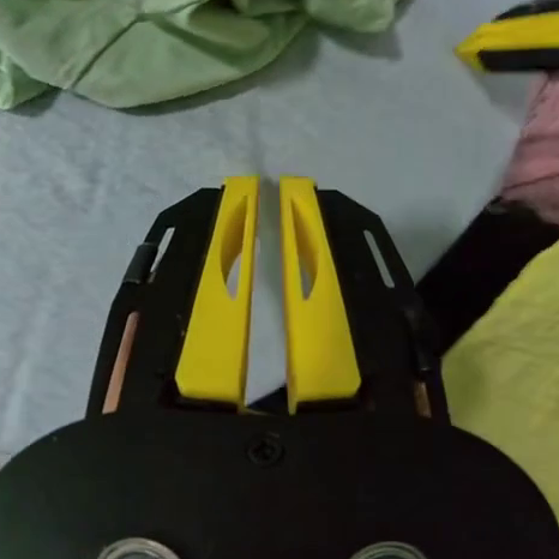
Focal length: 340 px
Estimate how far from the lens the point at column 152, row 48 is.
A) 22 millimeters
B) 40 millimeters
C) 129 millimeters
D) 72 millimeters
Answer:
C
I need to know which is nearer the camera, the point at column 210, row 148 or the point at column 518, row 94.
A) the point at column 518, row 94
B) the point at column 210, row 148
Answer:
B
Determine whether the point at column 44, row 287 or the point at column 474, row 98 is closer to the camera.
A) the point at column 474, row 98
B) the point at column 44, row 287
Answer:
B
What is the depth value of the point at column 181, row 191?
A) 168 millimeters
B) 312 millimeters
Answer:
A
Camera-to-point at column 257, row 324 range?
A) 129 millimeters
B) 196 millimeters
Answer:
B
